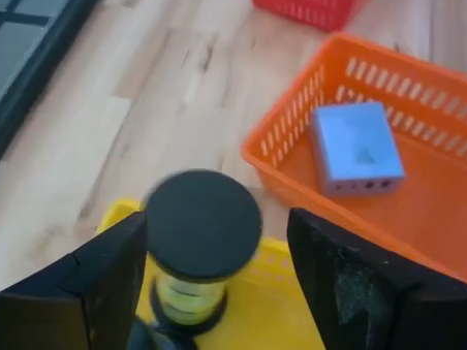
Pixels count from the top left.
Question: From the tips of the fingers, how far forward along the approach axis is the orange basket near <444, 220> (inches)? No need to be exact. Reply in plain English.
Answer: 3 in.

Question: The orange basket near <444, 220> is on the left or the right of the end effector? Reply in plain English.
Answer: From what I can see, right.

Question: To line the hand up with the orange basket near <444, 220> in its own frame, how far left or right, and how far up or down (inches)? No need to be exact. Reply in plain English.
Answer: Move the gripper 6 in to the right and 2 in down.

